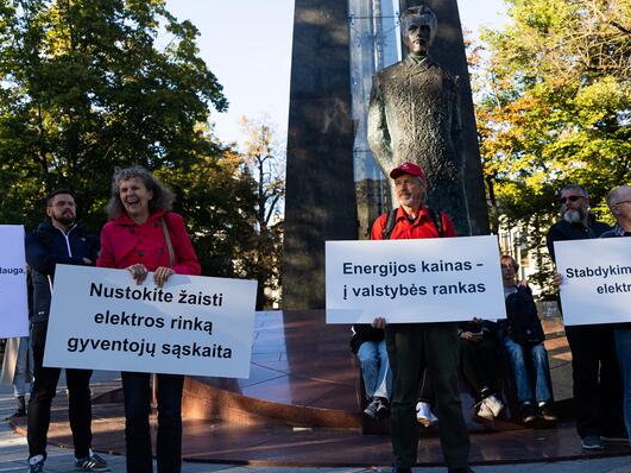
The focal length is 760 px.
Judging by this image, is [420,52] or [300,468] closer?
[300,468]

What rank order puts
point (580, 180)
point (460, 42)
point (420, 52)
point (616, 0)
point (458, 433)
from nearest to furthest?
1. point (458, 433)
2. point (420, 52)
3. point (460, 42)
4. point (616, 0)
5. point (580, 180)

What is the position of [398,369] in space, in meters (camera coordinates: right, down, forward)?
(0.51, 0.81, 4.64)

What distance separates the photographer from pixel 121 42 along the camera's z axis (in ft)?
88.3

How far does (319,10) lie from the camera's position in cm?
1620

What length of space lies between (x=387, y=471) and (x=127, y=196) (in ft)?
8.25

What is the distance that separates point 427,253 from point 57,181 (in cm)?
2230

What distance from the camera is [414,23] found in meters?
7.03

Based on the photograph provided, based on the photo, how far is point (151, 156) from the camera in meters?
26.4

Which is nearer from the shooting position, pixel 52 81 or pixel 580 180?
pixel 52 81

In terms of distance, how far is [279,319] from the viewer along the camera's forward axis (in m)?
12.4

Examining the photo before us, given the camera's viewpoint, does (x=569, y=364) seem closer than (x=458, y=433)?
No

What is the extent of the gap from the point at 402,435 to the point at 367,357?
60.4 inches

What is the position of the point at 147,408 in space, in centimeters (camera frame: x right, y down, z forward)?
(-95, 97, 424)

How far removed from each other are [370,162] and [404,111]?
30.1ft

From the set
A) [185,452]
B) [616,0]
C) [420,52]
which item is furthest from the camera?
[616,0]

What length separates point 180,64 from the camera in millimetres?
27931

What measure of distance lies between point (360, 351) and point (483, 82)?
2822 cm

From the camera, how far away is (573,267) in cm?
512

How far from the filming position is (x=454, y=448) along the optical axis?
182 inches

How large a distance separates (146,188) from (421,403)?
2987mm

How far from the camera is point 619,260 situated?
16.7 feet

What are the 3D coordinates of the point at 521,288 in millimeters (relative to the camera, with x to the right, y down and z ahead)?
(1772, 447, 6606)
